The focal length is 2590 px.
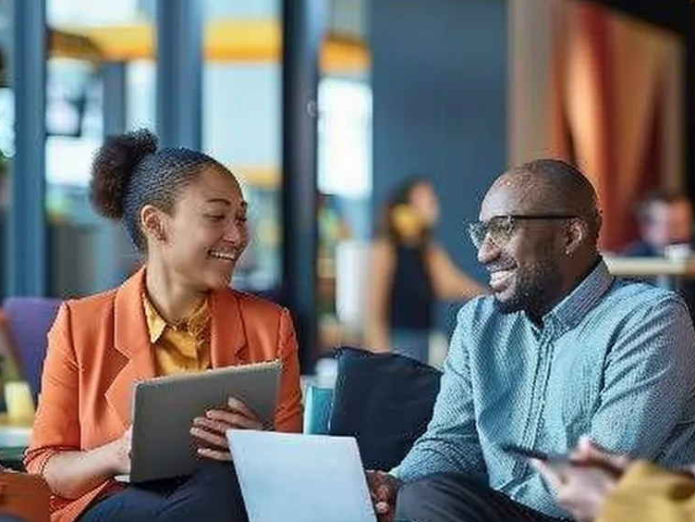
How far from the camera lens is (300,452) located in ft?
13.1

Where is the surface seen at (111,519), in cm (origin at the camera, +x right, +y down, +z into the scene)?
(-41, 45, 455)

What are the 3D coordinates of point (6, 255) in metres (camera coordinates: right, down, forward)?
(-1.21, -0.02, 9.22)

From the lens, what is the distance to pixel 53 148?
940 centimetres

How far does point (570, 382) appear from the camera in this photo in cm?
415

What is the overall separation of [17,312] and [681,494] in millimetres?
5259

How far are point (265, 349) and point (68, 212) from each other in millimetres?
4956

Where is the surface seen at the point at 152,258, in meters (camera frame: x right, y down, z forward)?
(-0.36, 0.00, 4.84)

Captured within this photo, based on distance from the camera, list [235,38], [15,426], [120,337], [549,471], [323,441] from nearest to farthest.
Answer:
[549,471], [323,441], [120,337], [15,426], [235,38]

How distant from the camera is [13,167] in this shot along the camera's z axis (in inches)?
355

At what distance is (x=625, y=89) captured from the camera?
1695 centimetres

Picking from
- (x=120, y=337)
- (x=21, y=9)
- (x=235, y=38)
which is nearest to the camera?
(x=120, y=337)

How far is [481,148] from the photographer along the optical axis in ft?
43.9

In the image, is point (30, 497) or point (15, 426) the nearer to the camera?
point (30, 497)

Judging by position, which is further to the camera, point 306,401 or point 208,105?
point 208,105

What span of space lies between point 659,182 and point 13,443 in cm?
1233

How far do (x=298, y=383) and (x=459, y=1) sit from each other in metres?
8.56

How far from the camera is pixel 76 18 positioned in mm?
9921

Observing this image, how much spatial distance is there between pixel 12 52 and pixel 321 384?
399 cm

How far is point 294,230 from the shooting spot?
429 inches

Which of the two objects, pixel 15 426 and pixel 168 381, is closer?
pixel 168 381

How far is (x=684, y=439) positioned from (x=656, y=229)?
9053mm

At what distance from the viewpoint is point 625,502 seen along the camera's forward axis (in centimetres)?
281
